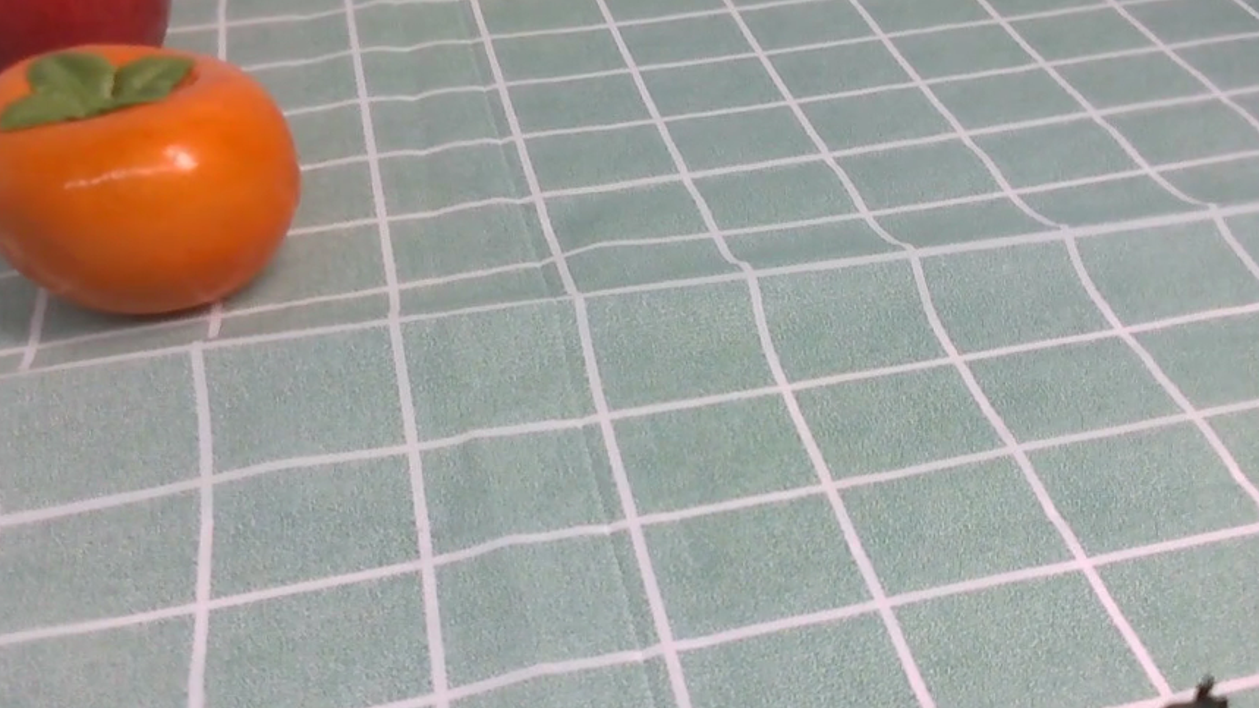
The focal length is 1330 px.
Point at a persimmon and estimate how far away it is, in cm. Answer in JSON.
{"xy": [128, 172], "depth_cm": 33.3}
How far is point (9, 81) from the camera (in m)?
0.35
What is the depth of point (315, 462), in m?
0.32
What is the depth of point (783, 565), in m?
0.30
